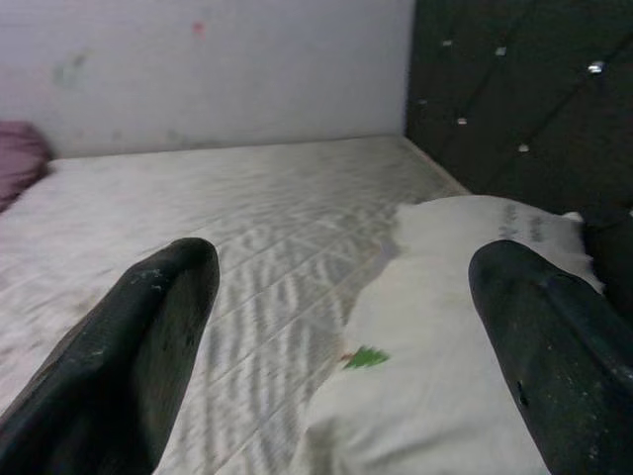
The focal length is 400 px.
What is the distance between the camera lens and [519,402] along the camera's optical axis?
0.081m

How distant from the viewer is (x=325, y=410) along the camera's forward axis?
1.276ft

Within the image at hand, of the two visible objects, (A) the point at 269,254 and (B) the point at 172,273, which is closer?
(B) the point at 172,273

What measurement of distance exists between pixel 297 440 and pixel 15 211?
96.5 centimetres

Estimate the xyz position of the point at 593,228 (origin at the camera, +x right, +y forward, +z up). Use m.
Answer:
(0.455, 0.659, 0.018)

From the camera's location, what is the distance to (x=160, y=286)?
72 mm

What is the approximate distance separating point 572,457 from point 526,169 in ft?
2.796

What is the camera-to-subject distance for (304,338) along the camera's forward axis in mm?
616

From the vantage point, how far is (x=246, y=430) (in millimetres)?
488

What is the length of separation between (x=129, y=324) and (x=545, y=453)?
0.076 metres

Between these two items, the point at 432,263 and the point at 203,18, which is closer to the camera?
the point at 432,263

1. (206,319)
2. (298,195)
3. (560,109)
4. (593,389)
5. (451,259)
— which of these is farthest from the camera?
(298,195)

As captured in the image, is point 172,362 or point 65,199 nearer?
point 172,362

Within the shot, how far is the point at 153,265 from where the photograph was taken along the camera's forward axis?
77 millimetres

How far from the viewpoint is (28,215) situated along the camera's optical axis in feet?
3.237

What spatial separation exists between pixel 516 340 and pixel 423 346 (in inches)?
13.60

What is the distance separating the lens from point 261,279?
0.745 metres

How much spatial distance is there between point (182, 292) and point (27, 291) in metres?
0.835

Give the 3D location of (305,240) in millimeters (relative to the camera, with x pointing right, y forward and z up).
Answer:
(-30, 853, -5)

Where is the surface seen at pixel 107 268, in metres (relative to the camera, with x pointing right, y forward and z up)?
(-0.417, 0.788, -0.059)

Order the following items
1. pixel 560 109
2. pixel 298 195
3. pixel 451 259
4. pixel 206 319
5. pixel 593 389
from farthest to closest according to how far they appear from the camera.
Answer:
pixel 298 195 > pixel 560 109 > pixel 451 259 > pixel 206 319 > pixel 593 389

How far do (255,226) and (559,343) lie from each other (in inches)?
34.00

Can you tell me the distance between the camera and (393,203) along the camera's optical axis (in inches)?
39.00
